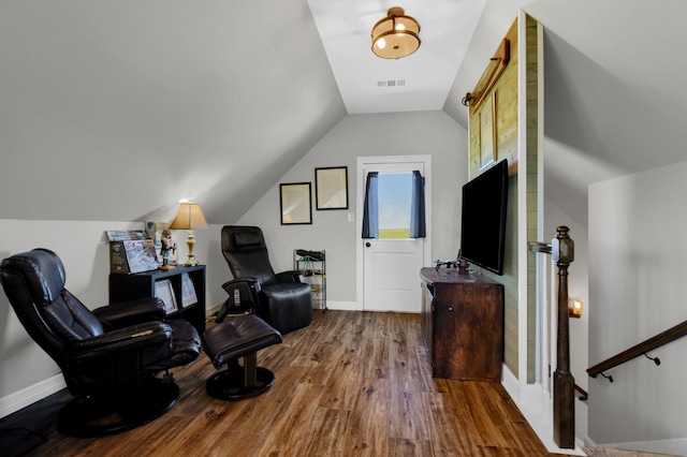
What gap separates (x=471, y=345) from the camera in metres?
2.13

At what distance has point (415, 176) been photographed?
382 centimetres

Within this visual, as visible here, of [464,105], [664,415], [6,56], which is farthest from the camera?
[464,105]

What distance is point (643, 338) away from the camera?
213 centimetres

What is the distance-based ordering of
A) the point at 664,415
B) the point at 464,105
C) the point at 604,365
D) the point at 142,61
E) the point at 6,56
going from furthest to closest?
the point at 464,105
the point at 604,365
the point at 664,415
the point at 142,61
the point at 6,56

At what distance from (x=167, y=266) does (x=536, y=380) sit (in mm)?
2938

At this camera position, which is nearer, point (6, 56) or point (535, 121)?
point (6, 56)

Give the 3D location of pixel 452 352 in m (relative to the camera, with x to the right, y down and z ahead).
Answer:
(0.80, 0.91, 2.15)

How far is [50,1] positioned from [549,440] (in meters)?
2.95

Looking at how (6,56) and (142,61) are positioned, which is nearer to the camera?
(6,56)

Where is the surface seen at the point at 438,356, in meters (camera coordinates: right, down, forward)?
(0.70, 0.95, 2.16)

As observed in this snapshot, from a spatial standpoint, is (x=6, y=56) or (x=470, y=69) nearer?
(x=6, y=56)

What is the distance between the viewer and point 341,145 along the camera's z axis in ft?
13.3

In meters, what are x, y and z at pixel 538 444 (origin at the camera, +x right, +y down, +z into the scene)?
(0.99, 1.10, 1.49)

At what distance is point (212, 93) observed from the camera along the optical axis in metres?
2.07

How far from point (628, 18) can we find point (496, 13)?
33.3 inches

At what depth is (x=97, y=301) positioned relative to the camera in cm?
226

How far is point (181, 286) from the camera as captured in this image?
8.95ft

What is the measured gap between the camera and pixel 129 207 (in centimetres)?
239

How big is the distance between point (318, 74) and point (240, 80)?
2.88 ft

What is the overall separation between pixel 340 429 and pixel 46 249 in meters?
2.11

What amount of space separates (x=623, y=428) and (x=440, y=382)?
1.61 meters

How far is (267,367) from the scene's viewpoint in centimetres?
233
